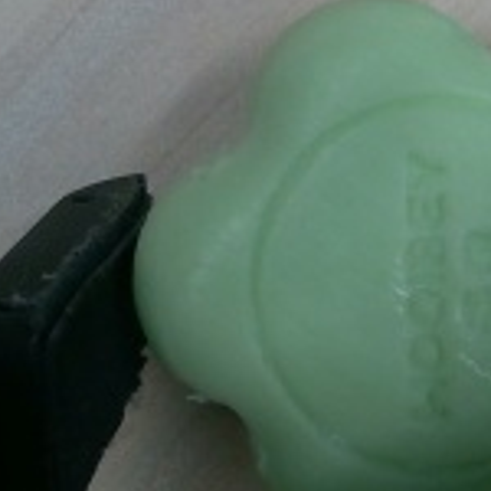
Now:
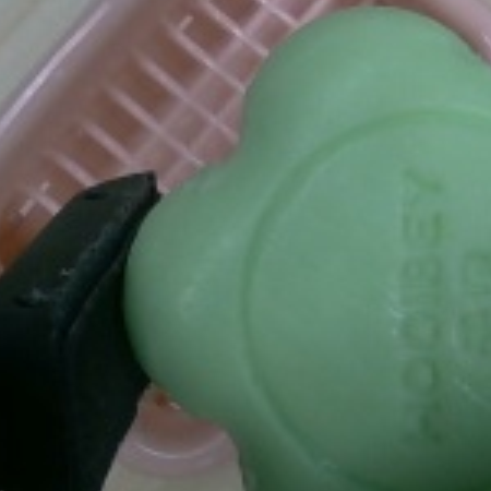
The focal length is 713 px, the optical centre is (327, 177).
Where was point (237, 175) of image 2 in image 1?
moved
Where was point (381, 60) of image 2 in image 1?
moved
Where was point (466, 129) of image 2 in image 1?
moved
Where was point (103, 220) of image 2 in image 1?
on the gripper
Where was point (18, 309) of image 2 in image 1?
on the gripper
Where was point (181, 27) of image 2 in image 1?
out of view
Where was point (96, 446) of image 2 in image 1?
on the gripper
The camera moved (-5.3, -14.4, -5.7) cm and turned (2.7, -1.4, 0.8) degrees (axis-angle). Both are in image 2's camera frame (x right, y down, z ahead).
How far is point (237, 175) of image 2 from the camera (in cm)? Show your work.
In image 1: it moved, so can't triangulate
Estimated depth ≈ 7.4 cm
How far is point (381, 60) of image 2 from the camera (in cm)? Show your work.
In image 1: it moved, so can't triangulate
Estimated depth ≈ 7.2 cm
